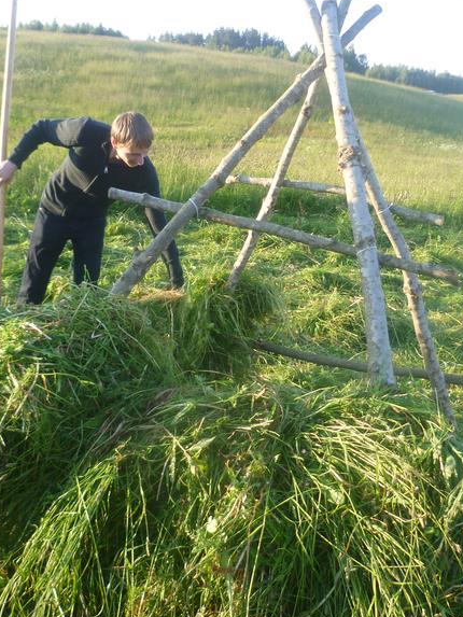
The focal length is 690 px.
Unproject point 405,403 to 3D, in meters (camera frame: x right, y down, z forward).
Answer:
(0.65, 0.35, 2.56)

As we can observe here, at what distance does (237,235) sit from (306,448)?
6.37 m

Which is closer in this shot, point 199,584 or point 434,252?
point 199,584

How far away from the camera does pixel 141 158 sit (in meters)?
3.80

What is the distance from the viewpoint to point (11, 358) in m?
2.60

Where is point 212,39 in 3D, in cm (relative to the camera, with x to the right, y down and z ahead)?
(-203, -2902, 7268)

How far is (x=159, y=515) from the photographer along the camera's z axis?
2338 millimetres

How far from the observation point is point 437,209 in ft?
35.2

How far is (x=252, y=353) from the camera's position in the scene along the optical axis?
13.2 ft

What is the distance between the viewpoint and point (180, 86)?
27515mm

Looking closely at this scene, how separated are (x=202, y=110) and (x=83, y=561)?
72.2ft

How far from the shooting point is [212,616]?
2151 mm

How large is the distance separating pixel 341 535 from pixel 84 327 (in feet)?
4.29

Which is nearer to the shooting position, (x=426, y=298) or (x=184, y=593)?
(x=184, y=593)

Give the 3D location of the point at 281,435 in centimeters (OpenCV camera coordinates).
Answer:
(18, 44, 242)

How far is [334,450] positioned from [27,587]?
1138mm

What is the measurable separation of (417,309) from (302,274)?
3.42 metres

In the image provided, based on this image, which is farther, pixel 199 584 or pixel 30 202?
pixel 30 202

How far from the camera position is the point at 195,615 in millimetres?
2167

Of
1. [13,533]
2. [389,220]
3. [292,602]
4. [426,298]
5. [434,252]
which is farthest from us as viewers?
[434,252]

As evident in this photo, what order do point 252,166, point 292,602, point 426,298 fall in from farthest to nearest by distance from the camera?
point 252,166 > point 426,298 > point 292,602

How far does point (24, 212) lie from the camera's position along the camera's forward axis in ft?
28.5

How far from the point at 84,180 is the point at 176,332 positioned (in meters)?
1.16
